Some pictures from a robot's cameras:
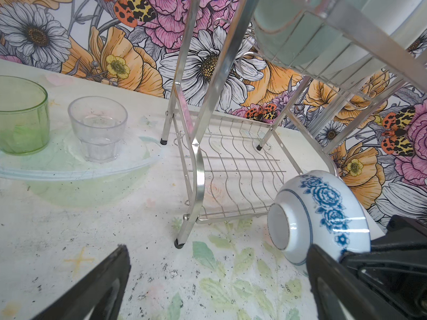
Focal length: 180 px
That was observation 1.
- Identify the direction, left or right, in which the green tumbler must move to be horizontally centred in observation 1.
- right
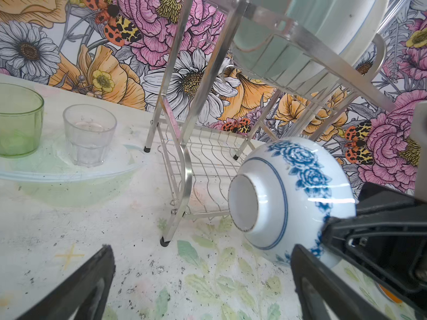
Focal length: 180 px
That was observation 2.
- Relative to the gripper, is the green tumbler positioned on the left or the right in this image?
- left
